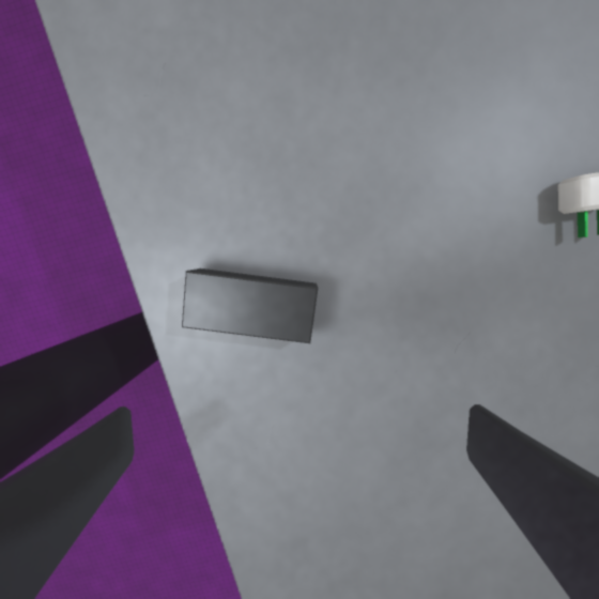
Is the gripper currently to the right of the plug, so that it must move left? no
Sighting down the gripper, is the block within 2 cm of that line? no
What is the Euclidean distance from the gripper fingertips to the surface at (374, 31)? 24.5 cm
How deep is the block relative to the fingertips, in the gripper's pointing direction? 11.5 cm
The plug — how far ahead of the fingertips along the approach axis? 12.3 cm
